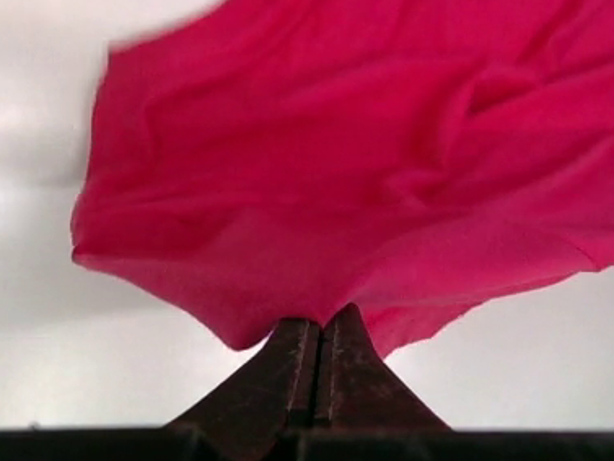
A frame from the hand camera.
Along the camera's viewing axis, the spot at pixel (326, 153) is 14 inches out.
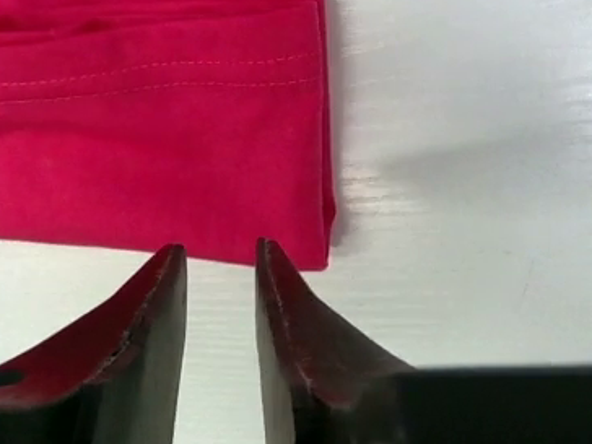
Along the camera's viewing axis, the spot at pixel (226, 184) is 8 inches out.
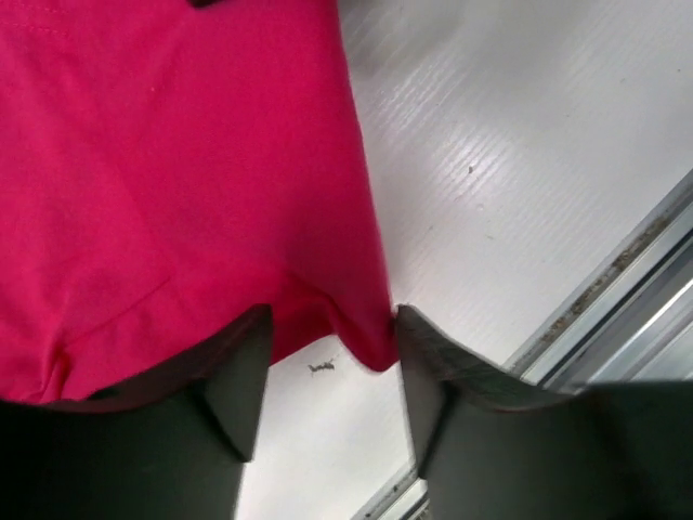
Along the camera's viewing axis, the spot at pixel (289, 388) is 8 inches out.
